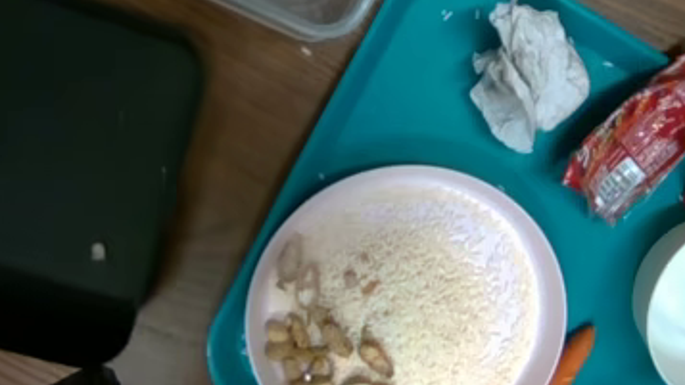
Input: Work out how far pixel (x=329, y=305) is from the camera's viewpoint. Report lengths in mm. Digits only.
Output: 369
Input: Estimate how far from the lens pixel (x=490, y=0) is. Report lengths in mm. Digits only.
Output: 345
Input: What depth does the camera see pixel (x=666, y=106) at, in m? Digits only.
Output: 0.333
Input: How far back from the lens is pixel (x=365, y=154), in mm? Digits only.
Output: 362
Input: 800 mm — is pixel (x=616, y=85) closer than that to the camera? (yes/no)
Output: Yes.
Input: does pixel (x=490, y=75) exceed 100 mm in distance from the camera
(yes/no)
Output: Yes.
